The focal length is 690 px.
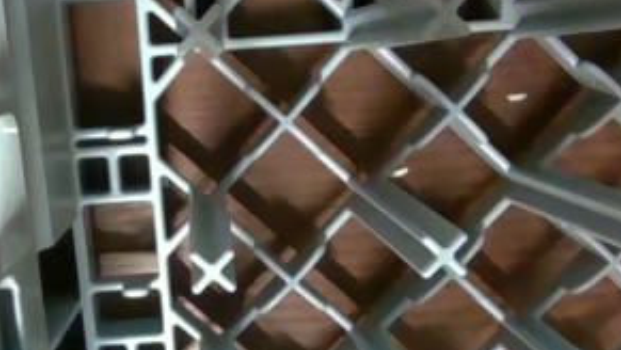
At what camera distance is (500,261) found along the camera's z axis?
0.891ft

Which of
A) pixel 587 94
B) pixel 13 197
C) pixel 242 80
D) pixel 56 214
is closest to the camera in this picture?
pixel 13 197

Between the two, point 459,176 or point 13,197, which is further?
point 459,176

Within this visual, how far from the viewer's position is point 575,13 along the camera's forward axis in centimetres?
20.6

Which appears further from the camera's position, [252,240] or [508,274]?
[508,274]

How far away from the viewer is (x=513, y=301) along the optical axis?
274mm

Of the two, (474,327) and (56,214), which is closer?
(56,214)

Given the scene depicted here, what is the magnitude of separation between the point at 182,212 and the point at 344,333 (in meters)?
0.077

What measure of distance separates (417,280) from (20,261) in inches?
5.67

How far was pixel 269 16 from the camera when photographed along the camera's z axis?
23.8cm

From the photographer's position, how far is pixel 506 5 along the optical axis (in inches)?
9.43

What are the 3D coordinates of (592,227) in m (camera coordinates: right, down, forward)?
(0.074, 0.015, 0.201)

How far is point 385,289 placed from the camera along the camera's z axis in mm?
265

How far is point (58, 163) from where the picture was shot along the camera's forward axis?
0.674 ft

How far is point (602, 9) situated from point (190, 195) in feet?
0.411

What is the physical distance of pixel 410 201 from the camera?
203 millimetres

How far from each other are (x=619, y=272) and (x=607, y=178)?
34mm

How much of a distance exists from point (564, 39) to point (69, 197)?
0.565ft

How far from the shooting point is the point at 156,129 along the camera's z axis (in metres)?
0.230

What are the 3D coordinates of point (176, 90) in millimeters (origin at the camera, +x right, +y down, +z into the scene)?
(-47, -29, 239)

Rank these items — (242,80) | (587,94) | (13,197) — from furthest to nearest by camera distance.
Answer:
(587,94), (242,80), (13,197)

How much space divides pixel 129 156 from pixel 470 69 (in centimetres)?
11.9

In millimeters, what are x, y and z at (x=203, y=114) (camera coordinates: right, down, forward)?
(-38, -21, 243)
